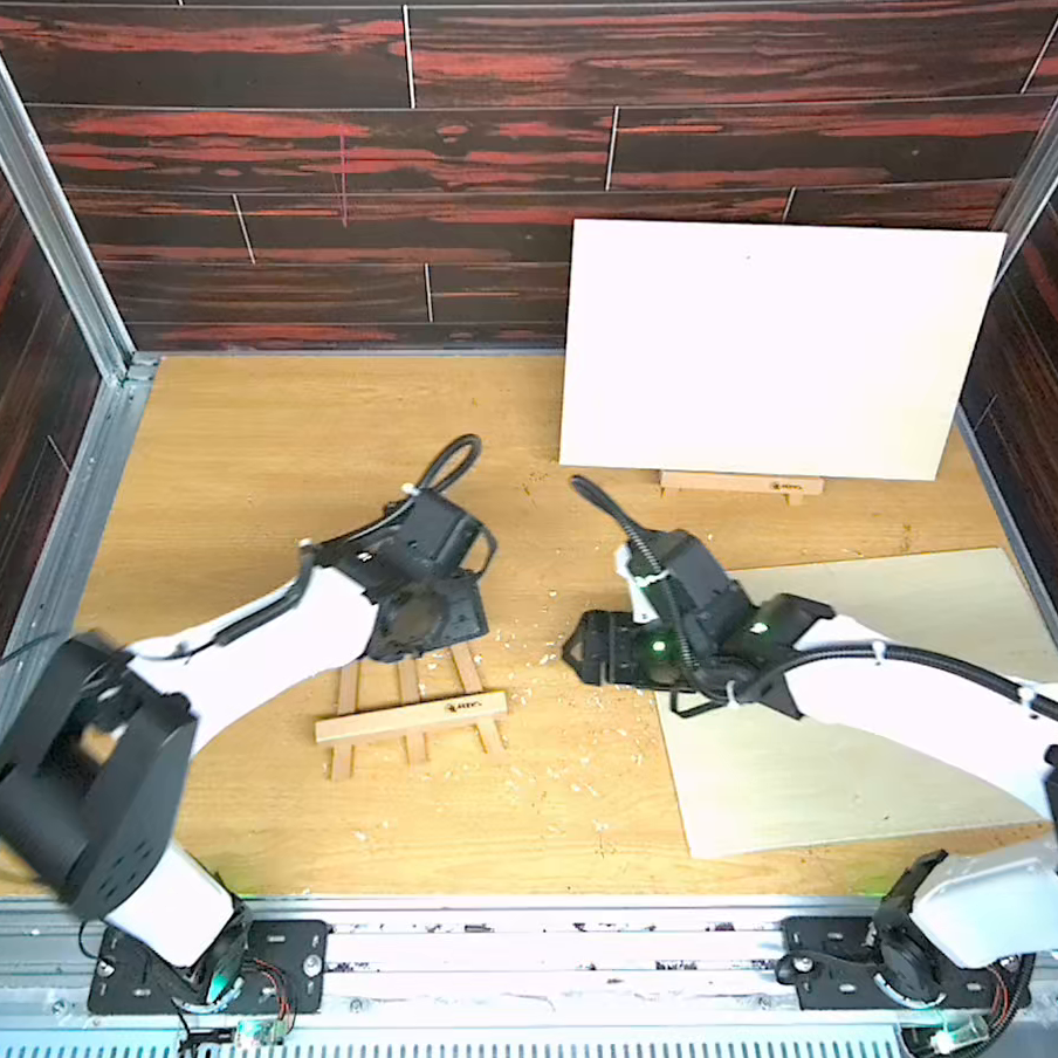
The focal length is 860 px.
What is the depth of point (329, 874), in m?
0.804
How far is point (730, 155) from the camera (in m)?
0.992
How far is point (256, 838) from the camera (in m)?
0.824
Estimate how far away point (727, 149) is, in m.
0.985
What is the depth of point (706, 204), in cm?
106.2
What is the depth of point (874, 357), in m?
0.968
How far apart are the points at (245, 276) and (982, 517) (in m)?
0.981
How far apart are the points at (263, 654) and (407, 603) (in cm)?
14.7
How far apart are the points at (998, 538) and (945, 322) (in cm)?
28.7
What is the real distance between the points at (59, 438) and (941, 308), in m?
1.077
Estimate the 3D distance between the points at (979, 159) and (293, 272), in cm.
85.0
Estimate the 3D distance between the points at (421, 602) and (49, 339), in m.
0.718
